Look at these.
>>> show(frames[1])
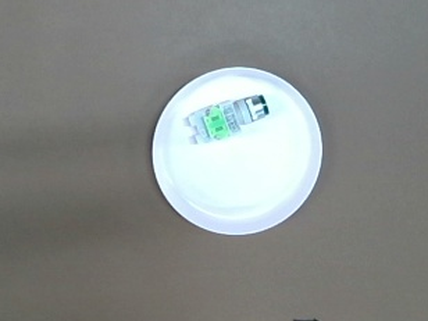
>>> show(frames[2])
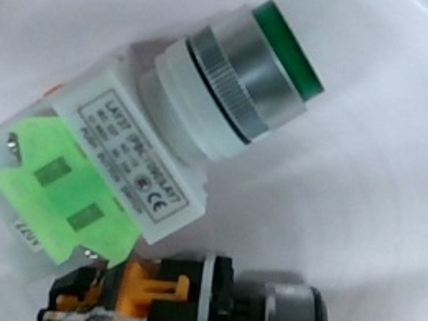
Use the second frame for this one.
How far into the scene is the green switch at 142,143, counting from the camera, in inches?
5.1

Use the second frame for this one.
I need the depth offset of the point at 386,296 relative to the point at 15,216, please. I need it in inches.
1.4

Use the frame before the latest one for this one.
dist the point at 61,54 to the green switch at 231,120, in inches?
7.8

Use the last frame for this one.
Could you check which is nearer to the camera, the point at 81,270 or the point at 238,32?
point at 238,32

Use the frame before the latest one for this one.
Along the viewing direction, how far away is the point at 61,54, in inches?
22.5

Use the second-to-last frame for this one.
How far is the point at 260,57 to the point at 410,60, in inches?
6.5

